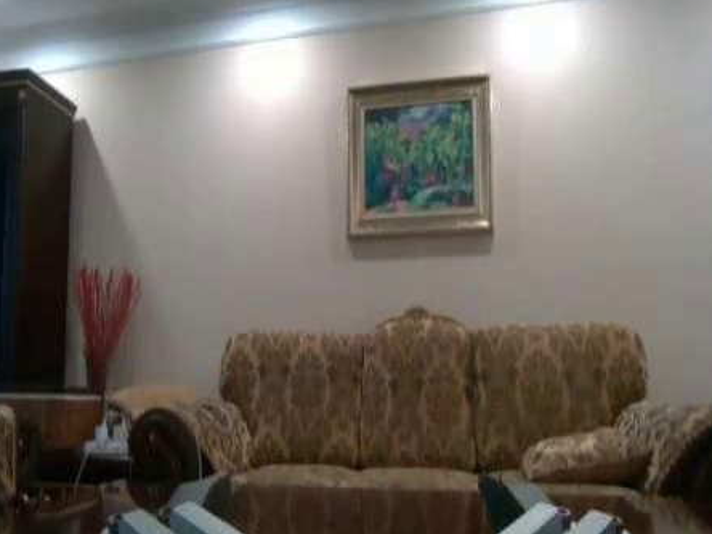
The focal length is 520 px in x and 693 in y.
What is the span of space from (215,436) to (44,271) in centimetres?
164.8

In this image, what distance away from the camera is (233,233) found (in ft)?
10.364

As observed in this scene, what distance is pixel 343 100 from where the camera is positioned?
10.381 feet

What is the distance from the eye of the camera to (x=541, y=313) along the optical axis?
9.304 feet

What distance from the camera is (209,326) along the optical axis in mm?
3100

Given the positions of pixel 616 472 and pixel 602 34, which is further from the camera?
pixel 602 34

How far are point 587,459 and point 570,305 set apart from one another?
1.005m

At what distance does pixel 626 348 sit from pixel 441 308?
911 mm

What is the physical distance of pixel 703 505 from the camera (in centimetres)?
132.4

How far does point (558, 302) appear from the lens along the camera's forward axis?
283.1 cm

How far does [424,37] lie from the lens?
10.331 ft

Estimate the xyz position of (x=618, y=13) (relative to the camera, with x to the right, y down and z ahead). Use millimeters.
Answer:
(1423, -1030, 2990)

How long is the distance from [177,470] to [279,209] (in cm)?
143.4

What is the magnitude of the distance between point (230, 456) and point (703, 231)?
251.7 centimetres

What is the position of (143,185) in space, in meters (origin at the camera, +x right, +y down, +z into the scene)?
(-1.366, -0.391, 3.298)

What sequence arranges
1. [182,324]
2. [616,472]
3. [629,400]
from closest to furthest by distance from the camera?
[616,472], [629,400], [182,324]

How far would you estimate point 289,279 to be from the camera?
3.063 metres

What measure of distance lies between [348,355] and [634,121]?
1791mm

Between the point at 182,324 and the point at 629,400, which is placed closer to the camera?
the point at 629,400

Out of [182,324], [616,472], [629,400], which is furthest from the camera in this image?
[182,324]

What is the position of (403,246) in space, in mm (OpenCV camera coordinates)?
(261, -85, 2997)

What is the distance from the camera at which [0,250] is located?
293.8 centimetres
